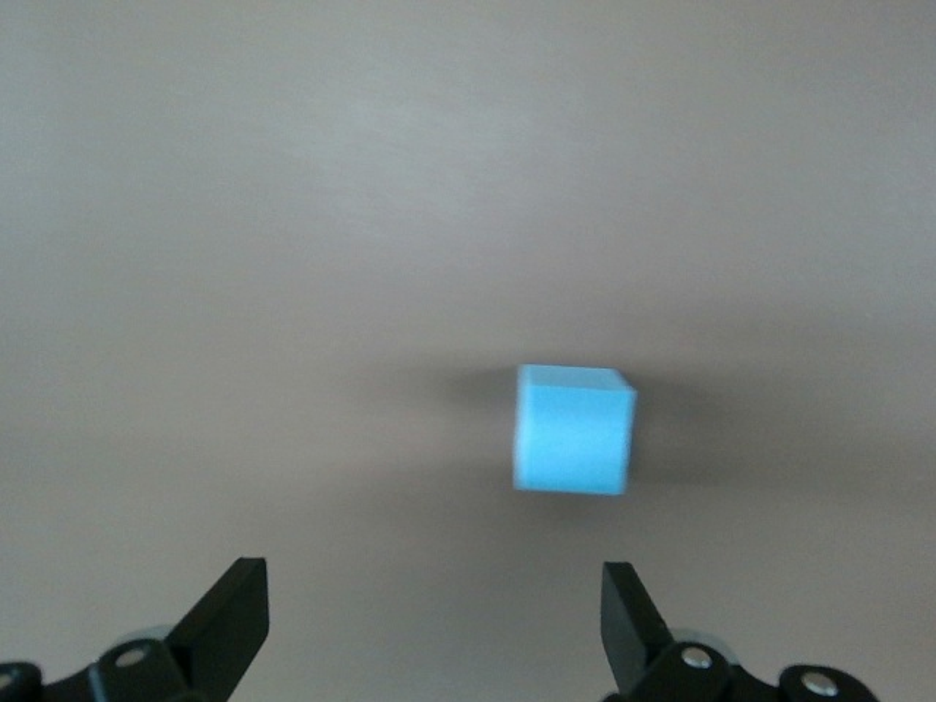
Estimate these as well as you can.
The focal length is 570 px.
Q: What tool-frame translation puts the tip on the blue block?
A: Right 6.4cm / up 2.2cm / forward 13.9cm.
